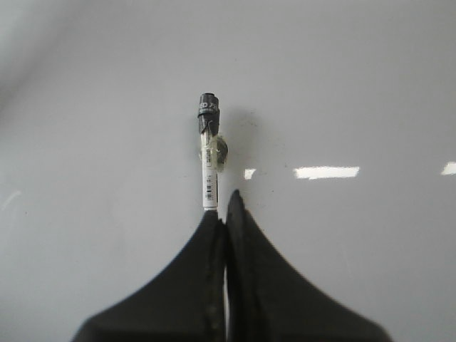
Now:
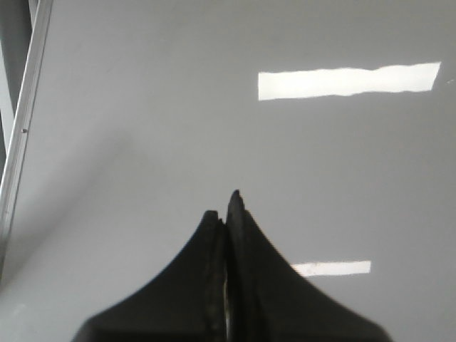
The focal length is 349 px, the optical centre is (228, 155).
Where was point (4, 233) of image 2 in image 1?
out of view
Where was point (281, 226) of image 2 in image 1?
[280, 82]
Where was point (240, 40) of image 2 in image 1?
out of view
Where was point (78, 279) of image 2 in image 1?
[56, 134]
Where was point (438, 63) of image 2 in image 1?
out of view
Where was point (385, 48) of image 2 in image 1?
out of view
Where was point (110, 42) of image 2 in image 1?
out of view
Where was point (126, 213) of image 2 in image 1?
[104, 65]
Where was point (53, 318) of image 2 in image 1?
[31, 172]
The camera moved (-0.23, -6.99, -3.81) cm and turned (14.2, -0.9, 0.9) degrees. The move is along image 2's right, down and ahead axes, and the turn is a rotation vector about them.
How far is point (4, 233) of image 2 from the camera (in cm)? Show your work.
In image 1: out of view, so can't triangulate
Depth by eye ≈ 42.0 cm
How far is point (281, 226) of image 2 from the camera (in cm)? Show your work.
In image 1: (280, 82)
Lens distortion: small
With the camera's turn undone = (280, 82) rotated by (-14.2, 0.9, -0.9) degrees = (284, 169)
Disparity in y = 169 − 226 = -57 px
Pixels from centre = 169 − 155 = 14 px
Depth = (focal length × move down − pixels from centre × move ahead) / disparity = (349 × (-6.99) − 14 × (-3.81)) / (-57) = (-2439.51 − (-53.34)) / (-57) = -2386.17 / (-57) = 41.9 cm
